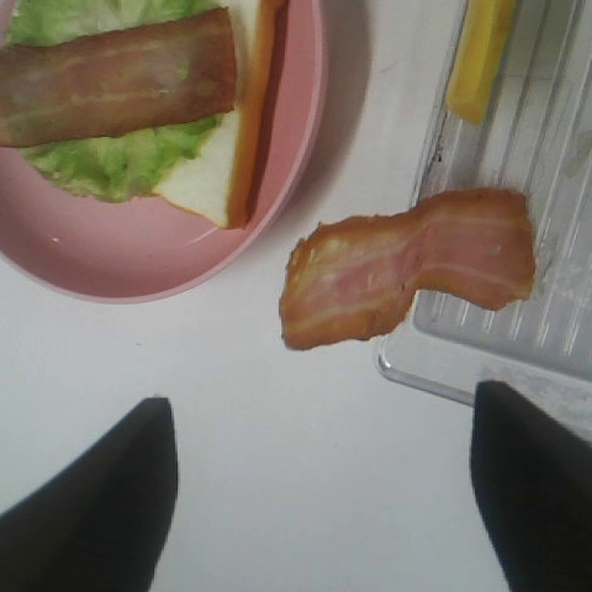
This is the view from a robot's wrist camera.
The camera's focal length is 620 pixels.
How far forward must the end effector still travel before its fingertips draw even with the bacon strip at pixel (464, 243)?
13.1 cm forward.
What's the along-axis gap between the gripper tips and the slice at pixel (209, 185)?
Estimated 16.6 cm.
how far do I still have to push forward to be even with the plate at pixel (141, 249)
19.0 cm in the pointing direction.
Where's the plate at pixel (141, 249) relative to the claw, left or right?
Left, I think.
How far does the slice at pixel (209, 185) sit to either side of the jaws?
About 4.2 cm to the left, I think.
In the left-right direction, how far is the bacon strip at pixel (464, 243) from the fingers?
Just about 6.3 cm to the right.
